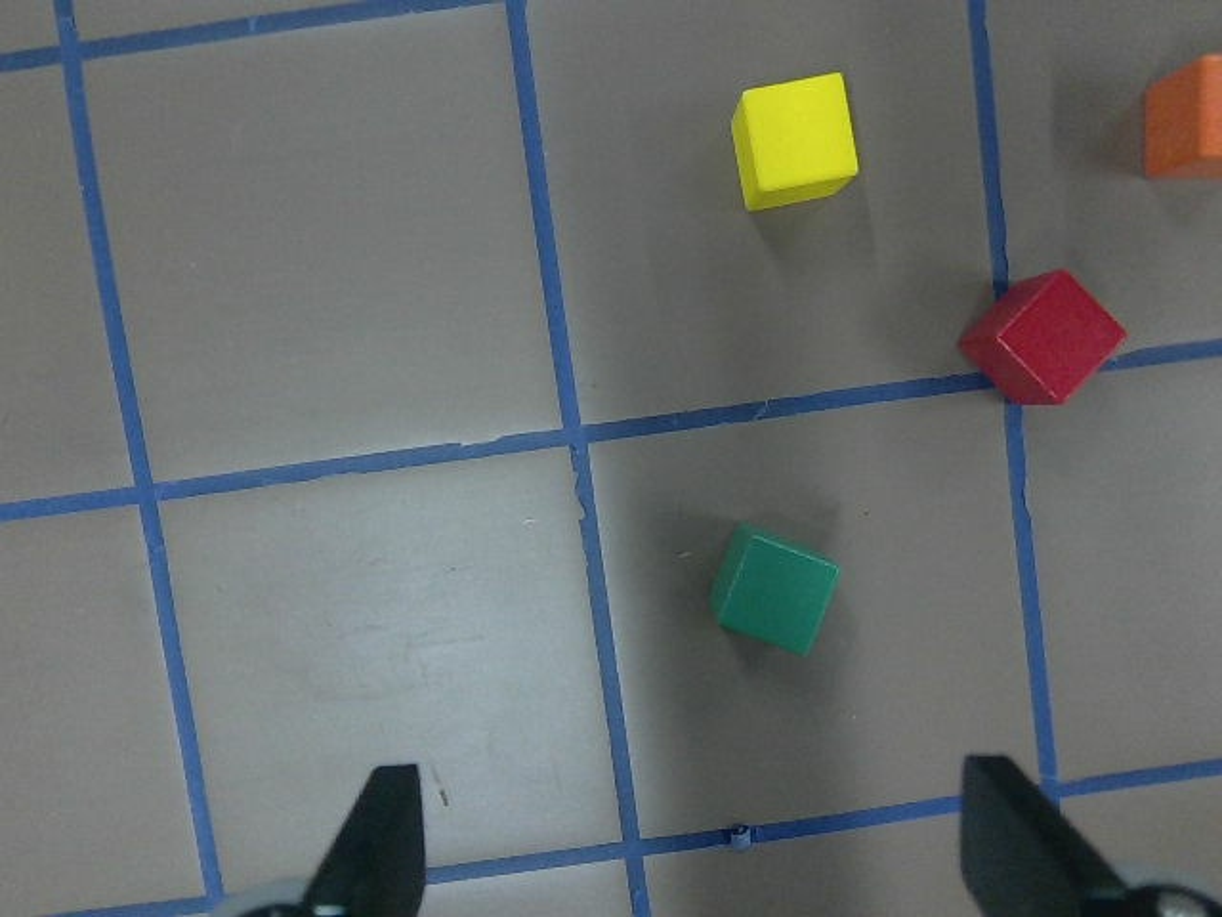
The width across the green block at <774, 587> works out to 5.5 centimeters.
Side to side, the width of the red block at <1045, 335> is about 6.3 centimeters.
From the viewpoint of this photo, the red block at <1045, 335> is 43.7 centimeters away.
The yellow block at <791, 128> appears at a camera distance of 42.7 centimeters.
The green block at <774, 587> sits 44.2 centimeters from the camera.
